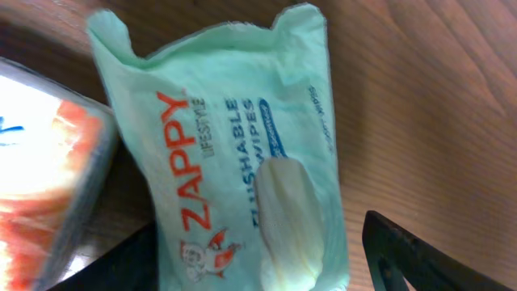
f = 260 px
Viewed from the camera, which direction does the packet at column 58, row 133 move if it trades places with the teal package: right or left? Right
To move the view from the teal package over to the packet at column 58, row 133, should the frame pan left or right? Left
